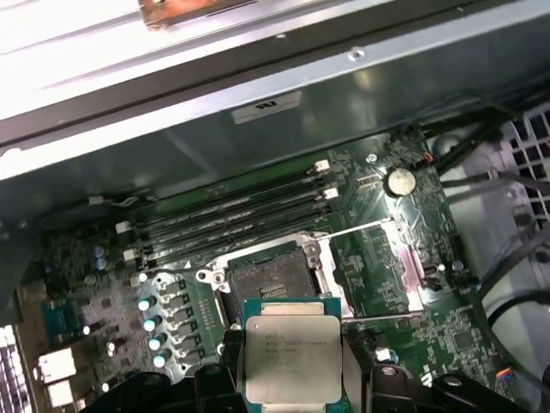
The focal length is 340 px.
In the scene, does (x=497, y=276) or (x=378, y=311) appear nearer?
(x=497, y=276)

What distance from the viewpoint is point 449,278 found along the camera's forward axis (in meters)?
0.249

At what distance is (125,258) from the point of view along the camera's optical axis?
0.236m

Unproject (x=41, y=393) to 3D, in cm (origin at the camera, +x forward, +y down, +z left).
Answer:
(21.8, 11.9, 15.0)

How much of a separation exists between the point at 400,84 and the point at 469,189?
14.6 centimetres

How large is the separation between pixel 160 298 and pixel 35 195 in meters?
0.117

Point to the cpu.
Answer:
(291, 357)

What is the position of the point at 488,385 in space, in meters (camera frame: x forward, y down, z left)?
(0.243, 0.127, -0.155)

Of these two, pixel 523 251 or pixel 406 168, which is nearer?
pixel 523 251

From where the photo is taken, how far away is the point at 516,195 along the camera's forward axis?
0.863 feet

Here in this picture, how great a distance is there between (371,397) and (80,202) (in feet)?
0.624

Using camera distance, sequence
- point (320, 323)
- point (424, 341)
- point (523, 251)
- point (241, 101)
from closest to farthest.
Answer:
point (241, 101) → point (320, 323) → point (523, 251) → point (424, 341)

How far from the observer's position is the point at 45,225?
0.717 feet

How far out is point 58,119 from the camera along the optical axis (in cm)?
10.7

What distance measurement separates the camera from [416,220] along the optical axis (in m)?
0.252

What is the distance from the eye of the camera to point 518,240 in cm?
26.3

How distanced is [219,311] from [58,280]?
0.120m

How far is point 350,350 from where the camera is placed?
13.1 centimetres
